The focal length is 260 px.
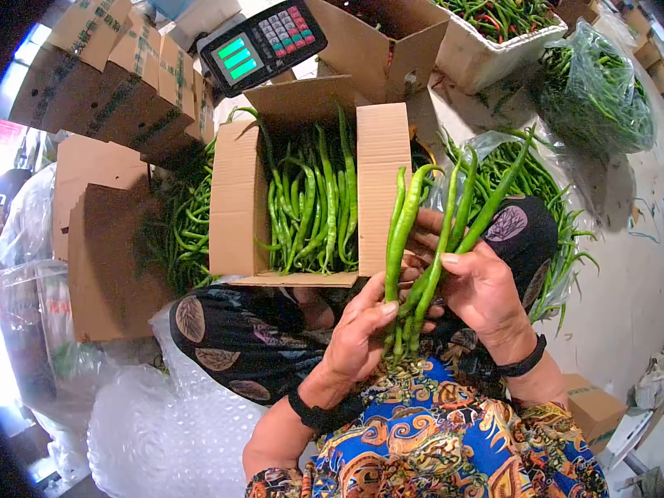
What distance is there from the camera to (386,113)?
374mm

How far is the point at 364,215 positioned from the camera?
1.271ft

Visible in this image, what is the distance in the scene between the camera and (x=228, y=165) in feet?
1.378

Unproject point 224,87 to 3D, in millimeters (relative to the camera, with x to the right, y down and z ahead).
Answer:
(-235, -342, 428)

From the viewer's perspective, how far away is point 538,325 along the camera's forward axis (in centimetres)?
58.6

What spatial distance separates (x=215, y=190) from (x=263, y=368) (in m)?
0.314

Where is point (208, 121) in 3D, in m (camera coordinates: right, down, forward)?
(-0.440, -0.443, 0.736)

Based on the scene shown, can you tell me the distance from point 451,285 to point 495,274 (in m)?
0.062

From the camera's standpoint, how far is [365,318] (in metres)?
0.245

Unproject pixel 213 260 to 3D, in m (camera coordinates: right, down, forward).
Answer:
(-0.209, 0.019, 0.415)

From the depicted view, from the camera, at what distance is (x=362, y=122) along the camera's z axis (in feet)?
1.282

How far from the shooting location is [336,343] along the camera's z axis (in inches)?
10.04

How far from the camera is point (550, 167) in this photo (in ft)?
1.827

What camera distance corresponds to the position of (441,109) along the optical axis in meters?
0.644
